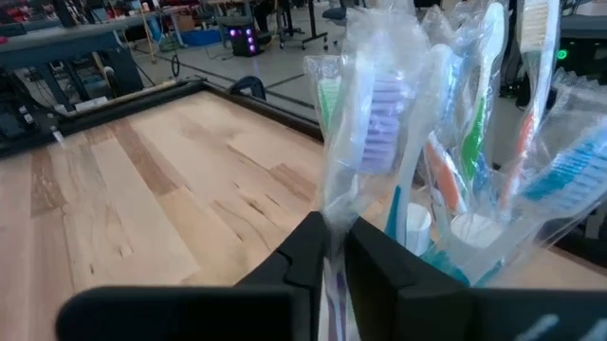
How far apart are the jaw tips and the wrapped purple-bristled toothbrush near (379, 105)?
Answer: I estimate 49 mm.
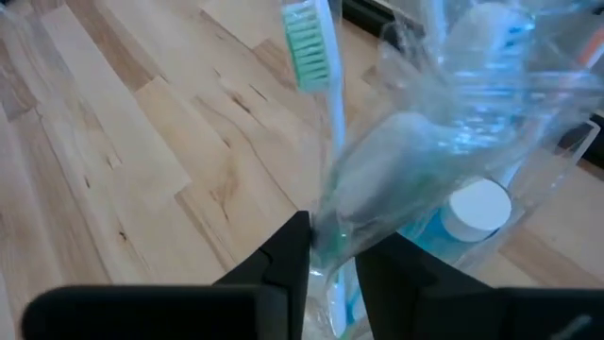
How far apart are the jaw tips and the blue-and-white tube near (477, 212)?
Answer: I estimate 61 mm.
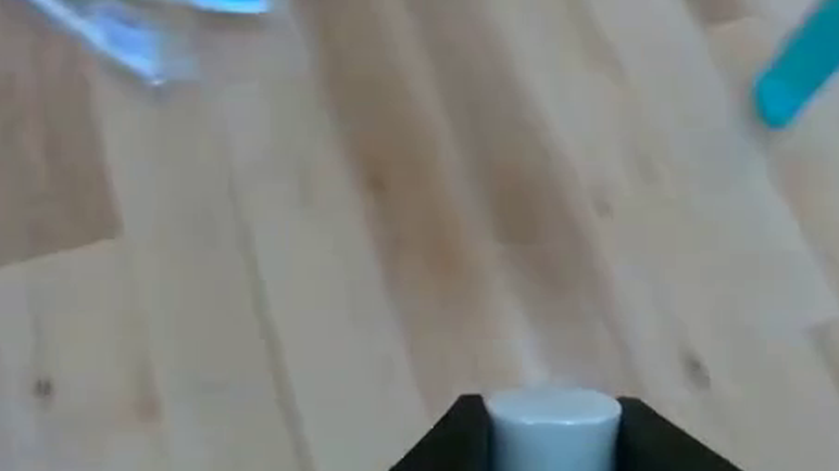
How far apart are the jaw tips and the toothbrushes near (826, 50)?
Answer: I estimate 214 mm.
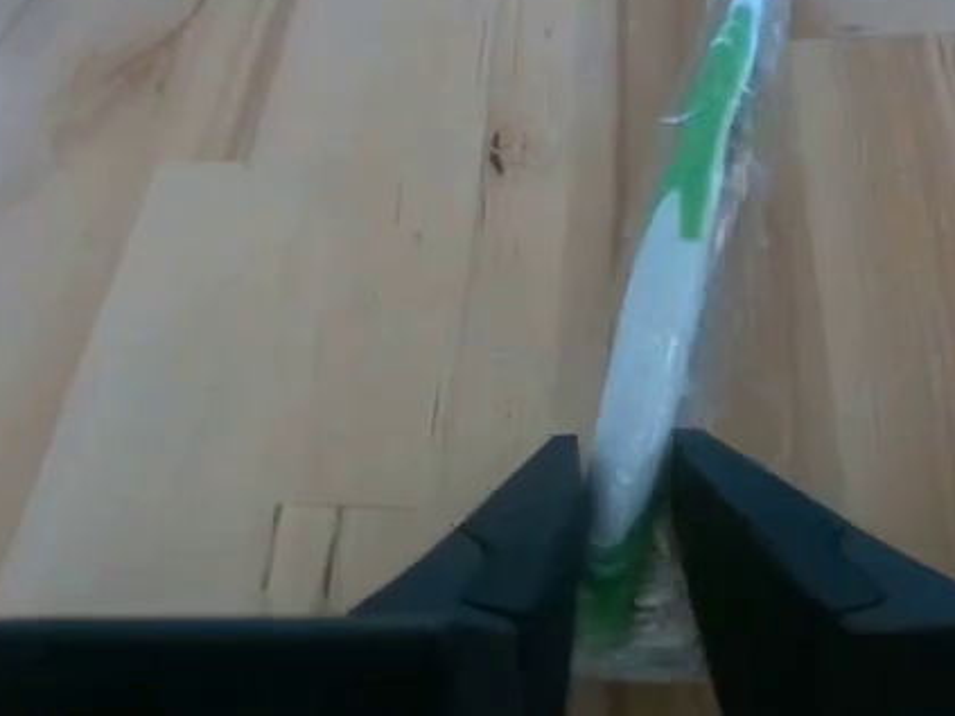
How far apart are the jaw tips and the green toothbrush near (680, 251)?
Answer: I estimate 34 mm.
